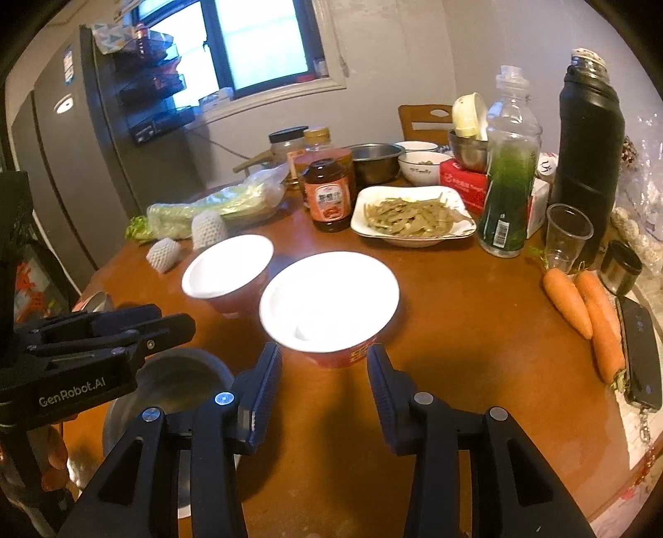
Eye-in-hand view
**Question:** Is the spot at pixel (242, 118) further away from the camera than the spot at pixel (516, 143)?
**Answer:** yes

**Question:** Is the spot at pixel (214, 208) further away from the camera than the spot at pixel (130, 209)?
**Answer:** no

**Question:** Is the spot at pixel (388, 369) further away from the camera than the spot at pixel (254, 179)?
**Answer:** no

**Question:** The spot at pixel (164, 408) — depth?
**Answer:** 184 mm, roughly.

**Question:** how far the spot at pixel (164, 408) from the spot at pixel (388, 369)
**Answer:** That's roughly 216 mm.

